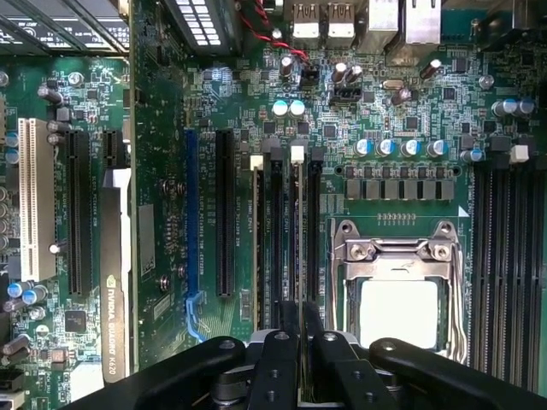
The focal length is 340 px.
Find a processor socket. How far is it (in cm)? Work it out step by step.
Position in the image: (397, 313)
Opposite edges: (332, 291), (462, 291)
Apparent span = 462 - 332 = 130 px
True span ≈ 7.3 cm
Distance = focal length · true span / apparent span = 340 · 7.3 / 130 = 19.1 cm
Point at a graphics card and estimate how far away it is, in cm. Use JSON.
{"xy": [116, 283], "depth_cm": 12.0}
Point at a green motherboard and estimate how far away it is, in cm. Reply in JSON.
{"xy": [411, 111], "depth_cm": 18.7}
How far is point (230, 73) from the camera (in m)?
0.187
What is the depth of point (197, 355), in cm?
9.5
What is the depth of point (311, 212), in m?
0.186
